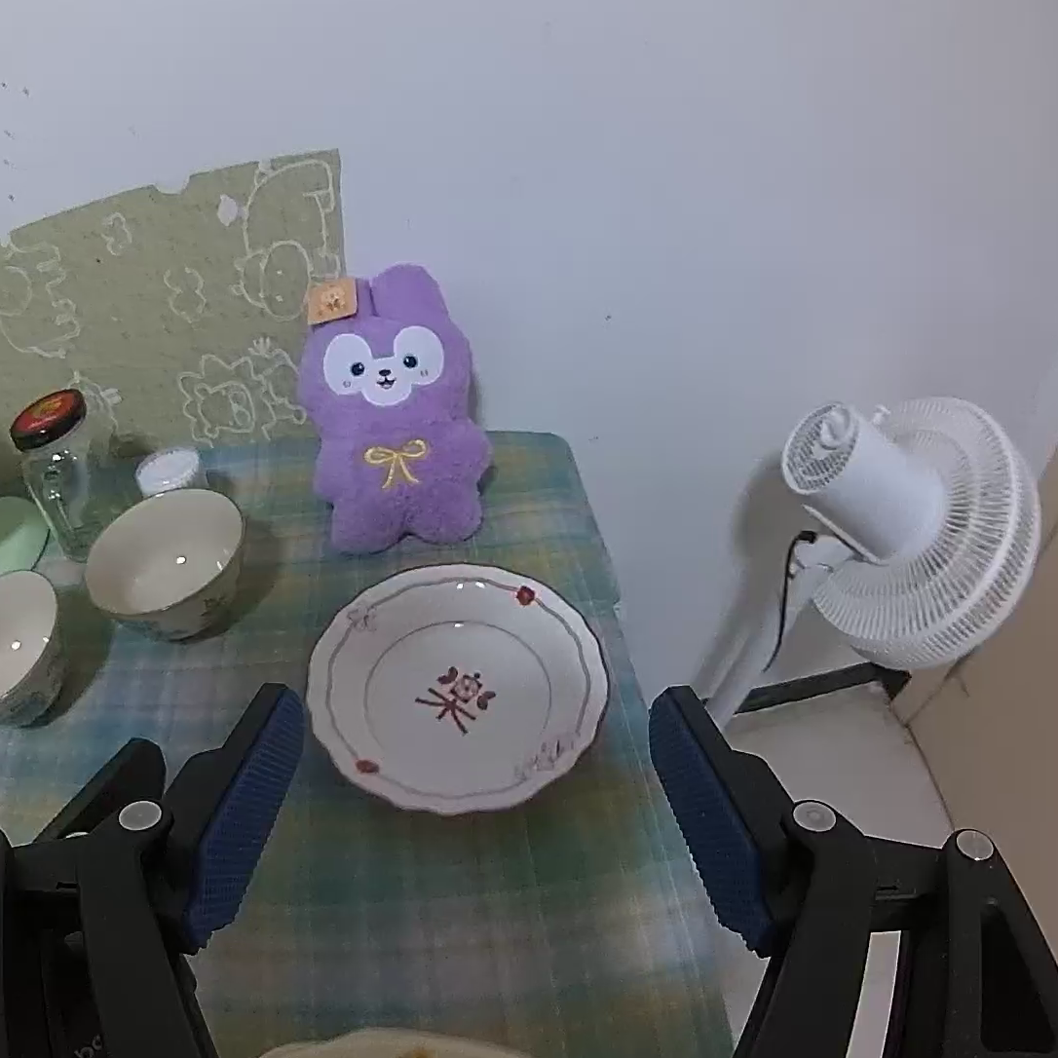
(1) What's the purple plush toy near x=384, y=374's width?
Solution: 117 mm
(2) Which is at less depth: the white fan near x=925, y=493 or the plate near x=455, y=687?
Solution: The plate
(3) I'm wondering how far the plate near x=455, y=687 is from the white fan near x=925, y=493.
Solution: 454 mm
